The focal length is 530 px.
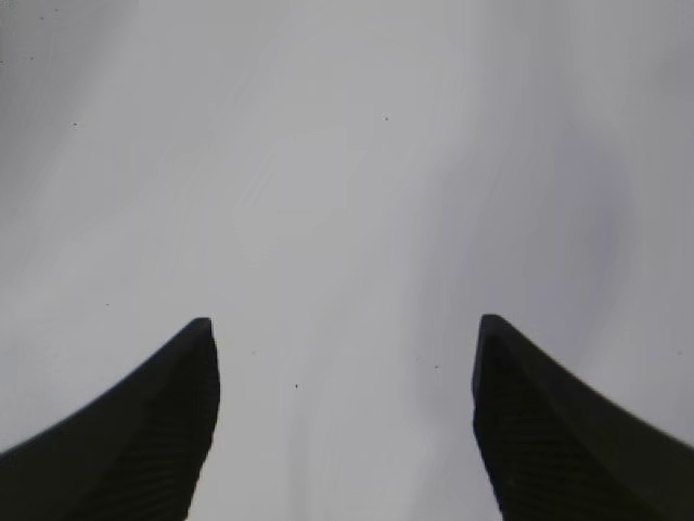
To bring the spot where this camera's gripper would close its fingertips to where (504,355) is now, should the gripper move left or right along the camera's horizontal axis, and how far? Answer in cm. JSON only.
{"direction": "right", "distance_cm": 3.0}

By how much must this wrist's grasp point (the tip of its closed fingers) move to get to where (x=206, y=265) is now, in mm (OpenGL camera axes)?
(-88, 10, -212)

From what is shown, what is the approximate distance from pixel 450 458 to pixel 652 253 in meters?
0.202

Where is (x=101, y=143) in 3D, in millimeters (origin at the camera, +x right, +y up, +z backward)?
(-148, 58, -319)

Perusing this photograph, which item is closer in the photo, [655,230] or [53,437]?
[53,437]

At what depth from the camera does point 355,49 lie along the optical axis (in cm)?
33.9

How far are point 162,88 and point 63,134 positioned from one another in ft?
0.206

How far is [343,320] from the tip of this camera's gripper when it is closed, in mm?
229

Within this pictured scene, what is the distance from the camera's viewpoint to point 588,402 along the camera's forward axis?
0.084 metres

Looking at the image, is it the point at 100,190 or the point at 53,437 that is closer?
the point at 53,437

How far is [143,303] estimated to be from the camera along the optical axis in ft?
1.076

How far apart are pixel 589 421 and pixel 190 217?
28.7cm

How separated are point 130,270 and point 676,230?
37.0cm

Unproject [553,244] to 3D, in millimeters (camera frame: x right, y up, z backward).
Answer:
(140, -3, -368)

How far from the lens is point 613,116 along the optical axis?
369 millimetres

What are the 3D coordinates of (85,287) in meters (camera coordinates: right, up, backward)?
(-0.159, -0.028, -0.322)

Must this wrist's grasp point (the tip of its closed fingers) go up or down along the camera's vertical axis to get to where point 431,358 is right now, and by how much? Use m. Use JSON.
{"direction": "down", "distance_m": 0.054}

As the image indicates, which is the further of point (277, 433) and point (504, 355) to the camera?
point (277, 433)

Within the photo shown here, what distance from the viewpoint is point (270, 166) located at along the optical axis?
33.5 cm

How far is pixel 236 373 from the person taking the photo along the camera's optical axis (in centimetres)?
34.0

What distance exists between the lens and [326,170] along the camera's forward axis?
0.341 m

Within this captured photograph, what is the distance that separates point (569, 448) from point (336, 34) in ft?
1.011

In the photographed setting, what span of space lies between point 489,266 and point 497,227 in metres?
0.027

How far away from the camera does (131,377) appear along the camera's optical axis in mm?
92

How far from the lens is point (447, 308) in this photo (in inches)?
14.13

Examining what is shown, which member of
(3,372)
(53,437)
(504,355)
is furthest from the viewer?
(3,372)

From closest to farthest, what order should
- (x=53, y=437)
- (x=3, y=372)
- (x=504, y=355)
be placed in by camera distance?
(x=53, y=437), (x=504, y=355), (x=3, y=372)
